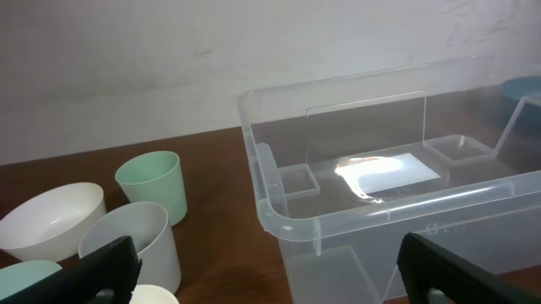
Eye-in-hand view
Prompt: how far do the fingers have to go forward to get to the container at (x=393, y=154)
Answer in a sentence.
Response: Looking down the gripper's axis, the fingertips are behind the container at (x=393, y=154) by 328 millimeters.

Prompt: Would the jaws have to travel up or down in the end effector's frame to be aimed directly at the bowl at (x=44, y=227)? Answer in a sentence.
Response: In the gripper's own frame, pointing straight at the bowl at (x=44, y=227) requires the gripper to move down.

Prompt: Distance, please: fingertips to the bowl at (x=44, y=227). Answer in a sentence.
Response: Measured at the fingertips, my distance to the bowl at (x=44, y=227) is 422 millimeters.

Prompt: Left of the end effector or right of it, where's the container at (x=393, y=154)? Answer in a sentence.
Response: In this image, the container at (x=393, y=154) sits on the gripper's right.

